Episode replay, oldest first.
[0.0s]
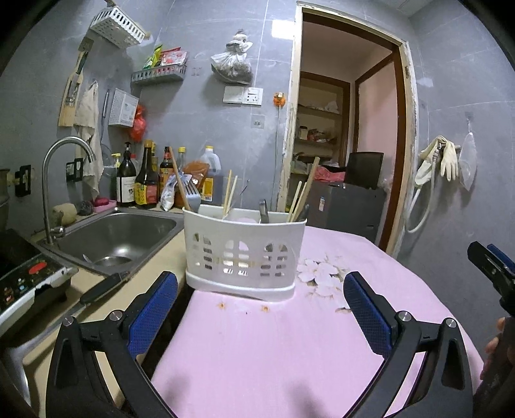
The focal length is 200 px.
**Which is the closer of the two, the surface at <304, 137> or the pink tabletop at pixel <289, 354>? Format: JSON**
{"result": "pink tabletop at pixel <289, 354>"}

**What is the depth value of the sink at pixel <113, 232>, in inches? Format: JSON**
{"result_in": 23.0}

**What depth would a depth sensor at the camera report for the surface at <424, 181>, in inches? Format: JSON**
{"result_in": 28.5}

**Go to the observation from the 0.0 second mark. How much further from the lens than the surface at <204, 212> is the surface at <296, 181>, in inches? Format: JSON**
{"result_in": 72.0}

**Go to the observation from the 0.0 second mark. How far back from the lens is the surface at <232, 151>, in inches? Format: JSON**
{"result_in": 32.8}

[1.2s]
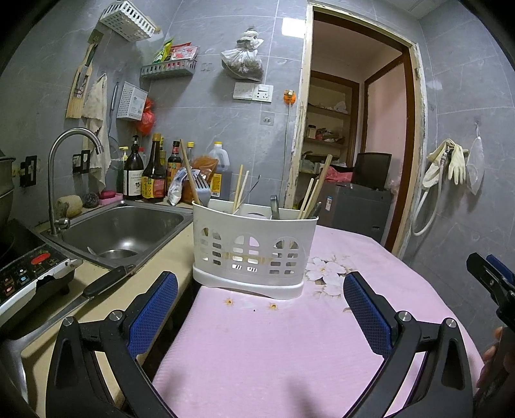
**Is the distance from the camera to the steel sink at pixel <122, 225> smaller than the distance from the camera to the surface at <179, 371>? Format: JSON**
{"result": false}

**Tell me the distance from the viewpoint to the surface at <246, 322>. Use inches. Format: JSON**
{"result_in": 9.0}

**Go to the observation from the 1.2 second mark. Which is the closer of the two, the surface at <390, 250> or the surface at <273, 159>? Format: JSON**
{"result": "surface at <273, 159>"}

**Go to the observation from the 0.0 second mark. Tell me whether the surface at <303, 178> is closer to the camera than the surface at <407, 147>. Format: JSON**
{"result": false}

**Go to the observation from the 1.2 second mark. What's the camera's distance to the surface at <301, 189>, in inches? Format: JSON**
{"result_in": 85.2}

